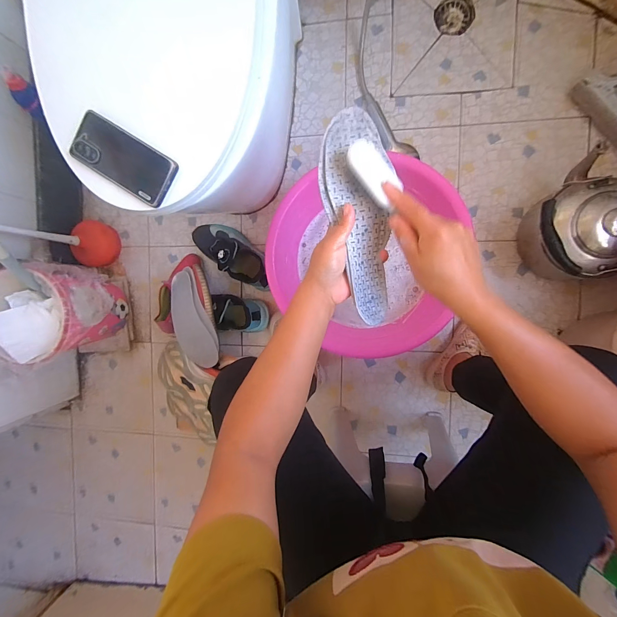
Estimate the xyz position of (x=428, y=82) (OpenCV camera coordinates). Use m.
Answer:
(0.320, -0.603, 0.787)

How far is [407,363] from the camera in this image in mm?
824

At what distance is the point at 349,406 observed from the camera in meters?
0.859

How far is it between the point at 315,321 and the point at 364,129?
0.787 ft

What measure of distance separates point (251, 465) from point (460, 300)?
0.906 ft

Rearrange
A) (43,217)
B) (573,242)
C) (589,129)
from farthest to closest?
(43,217), (589,129), (573,242)

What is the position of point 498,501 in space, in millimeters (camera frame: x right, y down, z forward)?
(283, 287, 438)

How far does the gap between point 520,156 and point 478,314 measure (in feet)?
2.346

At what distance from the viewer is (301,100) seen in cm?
83.0

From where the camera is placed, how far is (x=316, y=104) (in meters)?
0.826

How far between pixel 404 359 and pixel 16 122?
1206 millimetres

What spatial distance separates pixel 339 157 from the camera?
0.354 m

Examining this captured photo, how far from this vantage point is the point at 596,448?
27.9 cm

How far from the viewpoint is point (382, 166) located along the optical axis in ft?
1.094

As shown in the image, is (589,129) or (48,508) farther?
(48,508)

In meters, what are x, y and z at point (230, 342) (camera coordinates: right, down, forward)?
(-0.233, 0.101, 0.880)

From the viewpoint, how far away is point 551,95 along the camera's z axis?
0.744m

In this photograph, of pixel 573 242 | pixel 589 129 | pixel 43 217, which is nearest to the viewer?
pixel 573 242

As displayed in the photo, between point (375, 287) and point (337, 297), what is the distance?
0.062 m

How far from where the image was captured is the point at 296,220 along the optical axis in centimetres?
73.7

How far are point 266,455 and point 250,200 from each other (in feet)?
1.691

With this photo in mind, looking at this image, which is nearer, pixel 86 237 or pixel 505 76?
pixel 505 76
